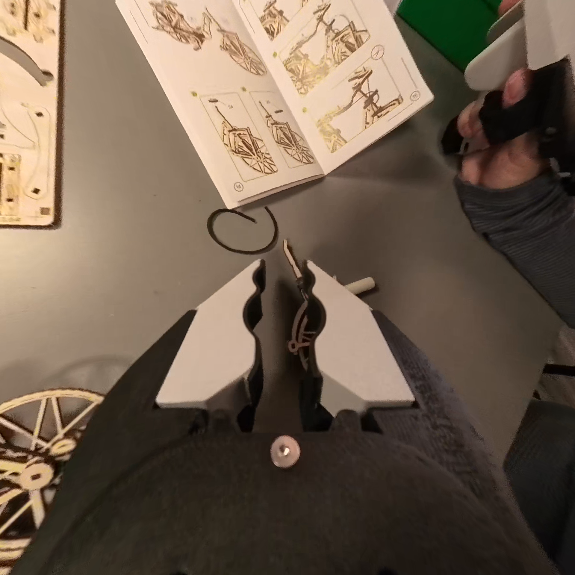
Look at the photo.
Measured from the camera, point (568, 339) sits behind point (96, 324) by 136.2 cm.
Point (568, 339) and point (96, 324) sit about 231.3 cm from each other.
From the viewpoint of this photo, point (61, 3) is 15.5 cm away.
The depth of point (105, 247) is 14.1 cm.
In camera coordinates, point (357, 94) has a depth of 18.2 cm.
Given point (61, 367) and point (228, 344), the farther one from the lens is point (61, 367).
